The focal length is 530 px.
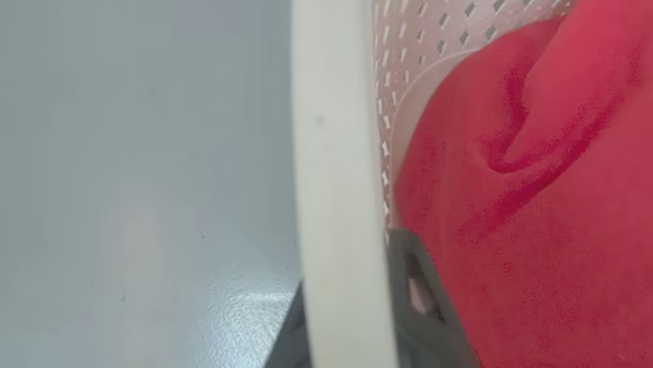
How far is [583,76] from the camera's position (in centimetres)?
15.9

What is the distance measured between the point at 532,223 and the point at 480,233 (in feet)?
0.052

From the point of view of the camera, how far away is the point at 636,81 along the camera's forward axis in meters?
0.155

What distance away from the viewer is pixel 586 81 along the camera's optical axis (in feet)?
0.521

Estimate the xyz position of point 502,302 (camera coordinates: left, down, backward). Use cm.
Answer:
(-5.3, 3.5, -15.6)

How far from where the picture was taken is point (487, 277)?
6.26 inches

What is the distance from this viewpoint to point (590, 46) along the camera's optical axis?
160 millimetres

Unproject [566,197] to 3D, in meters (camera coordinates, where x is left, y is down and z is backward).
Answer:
(-0.069, 0.004, -0.149)

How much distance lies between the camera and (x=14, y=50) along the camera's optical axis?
1.385 feet

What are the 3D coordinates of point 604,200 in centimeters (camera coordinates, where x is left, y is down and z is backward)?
(-7.9, 0.5, -14.6)

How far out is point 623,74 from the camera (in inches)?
6.19

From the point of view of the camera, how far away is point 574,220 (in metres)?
0.148

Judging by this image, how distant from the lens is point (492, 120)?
169 millimetres
